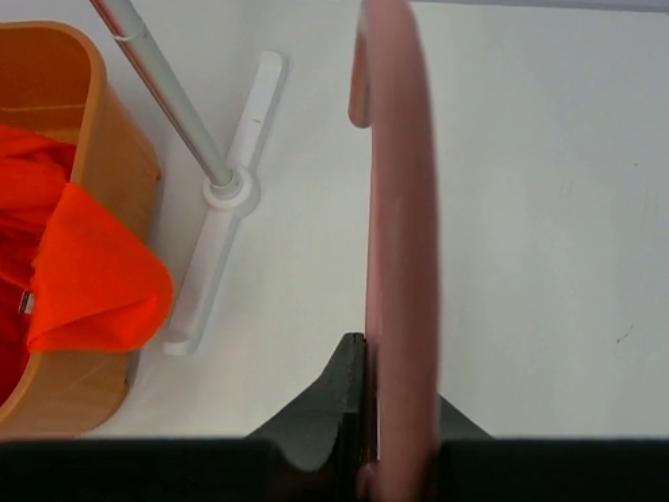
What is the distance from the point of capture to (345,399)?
9.4 centimetres

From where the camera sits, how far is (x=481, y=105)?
1.992 feet

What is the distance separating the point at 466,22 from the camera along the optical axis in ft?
2.15

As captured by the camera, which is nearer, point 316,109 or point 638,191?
point 638,191

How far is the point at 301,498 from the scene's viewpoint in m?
0.04

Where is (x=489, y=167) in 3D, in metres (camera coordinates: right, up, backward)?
(0.170, 0.091, -0.575)

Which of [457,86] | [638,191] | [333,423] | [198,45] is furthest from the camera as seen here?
[198,45]

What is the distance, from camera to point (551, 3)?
65.5cm

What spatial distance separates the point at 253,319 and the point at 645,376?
1.268 ft

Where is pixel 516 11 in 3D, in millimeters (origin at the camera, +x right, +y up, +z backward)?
(224, 295, -650)

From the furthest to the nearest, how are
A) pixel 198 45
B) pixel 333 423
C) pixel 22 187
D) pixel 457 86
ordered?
1. pixel 198 45
2. pixel 457 86
3. pixel 22 187
4. pixel 333 423

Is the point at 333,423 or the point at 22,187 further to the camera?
the point at 22,187

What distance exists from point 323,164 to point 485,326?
0.830 ft

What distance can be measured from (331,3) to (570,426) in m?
0.58

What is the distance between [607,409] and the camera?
1.525ft

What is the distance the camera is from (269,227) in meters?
0.59

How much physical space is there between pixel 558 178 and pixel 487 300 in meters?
0.16

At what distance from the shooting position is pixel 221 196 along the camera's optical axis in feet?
1.90

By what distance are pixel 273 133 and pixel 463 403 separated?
0.37m

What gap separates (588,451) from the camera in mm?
30

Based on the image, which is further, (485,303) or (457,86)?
(457,86)

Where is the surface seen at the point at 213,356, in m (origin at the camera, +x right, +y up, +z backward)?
(-0.122, -0.107, -0.544)

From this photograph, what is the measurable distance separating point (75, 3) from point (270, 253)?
48.7 cm
